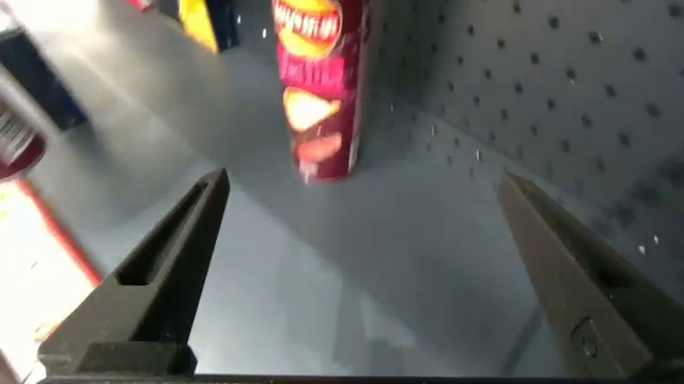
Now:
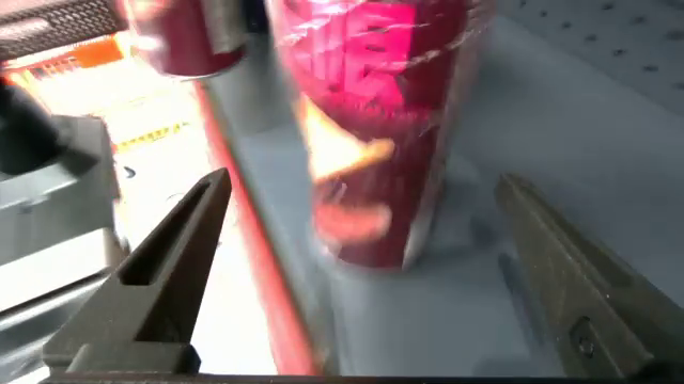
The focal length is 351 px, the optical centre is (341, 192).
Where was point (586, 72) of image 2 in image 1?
hidden
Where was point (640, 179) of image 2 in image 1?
[378, 190]
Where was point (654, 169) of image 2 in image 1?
[386, 180]
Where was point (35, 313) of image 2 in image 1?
out of view
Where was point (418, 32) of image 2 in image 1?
moved
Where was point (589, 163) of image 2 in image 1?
[349, 186]
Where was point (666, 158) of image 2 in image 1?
[393, 170]
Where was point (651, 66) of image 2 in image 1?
[377, 108]
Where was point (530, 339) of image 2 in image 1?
[317, 319]
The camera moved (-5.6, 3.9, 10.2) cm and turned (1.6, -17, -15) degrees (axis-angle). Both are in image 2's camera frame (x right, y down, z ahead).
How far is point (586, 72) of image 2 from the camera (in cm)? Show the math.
Match in image 1: hidden, so can't triangulate
Estimated depth ~ 29.3 cm
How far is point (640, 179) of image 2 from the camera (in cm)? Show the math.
Match in image 1: (378, 190)
Lens distortion: small
Corrected for the turn = (378, 190) rotated by (-1.6, 17, 15) degrees = (487, 225)
Shift in x = 487 - 640 = -153 px
Pixels from centre = 487 - 341 = 146 px
Depth = (focal length * move right - pixels from centre * move ahead) / shift = (351 * (-5.6) - 146 * 10.2) / (-153) = (-1965.6 - 1489.2) / (-153) = -3454.8 / (-153) = 22.6 cm
